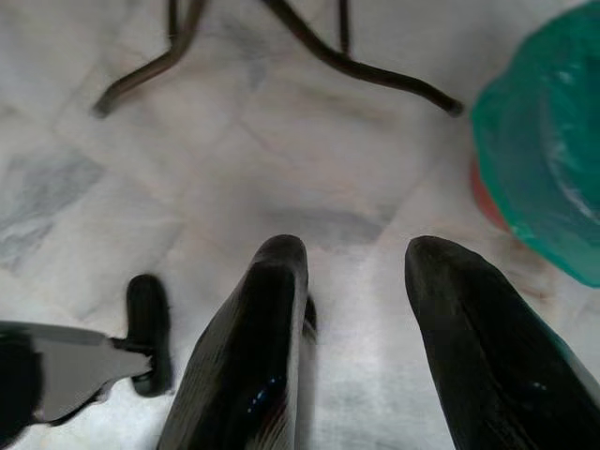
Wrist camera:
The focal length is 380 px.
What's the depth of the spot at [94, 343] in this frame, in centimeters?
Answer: I'd say 42.8 cm.
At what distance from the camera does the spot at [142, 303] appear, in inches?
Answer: Around 24.1 in.
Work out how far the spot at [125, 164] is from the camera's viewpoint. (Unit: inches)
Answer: Close to 26.4 in.
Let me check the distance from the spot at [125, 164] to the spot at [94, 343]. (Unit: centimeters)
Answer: approx 34.8 cm
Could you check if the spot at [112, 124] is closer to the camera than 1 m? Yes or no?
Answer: yes
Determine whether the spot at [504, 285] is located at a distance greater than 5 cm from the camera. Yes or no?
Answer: yes
